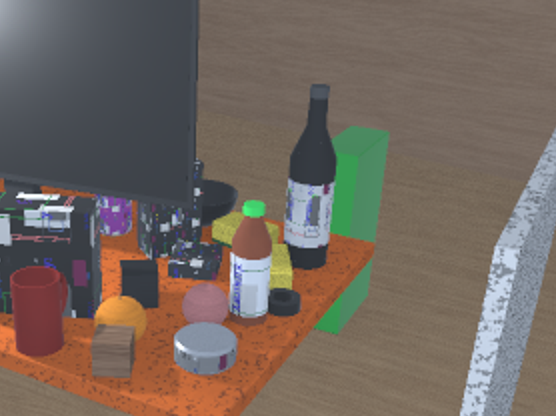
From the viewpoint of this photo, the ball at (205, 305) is 1.08m away.
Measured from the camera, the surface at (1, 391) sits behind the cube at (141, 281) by 0.99m.
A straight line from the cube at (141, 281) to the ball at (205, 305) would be 0.12m long.
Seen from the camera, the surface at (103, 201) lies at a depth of 1.37m.
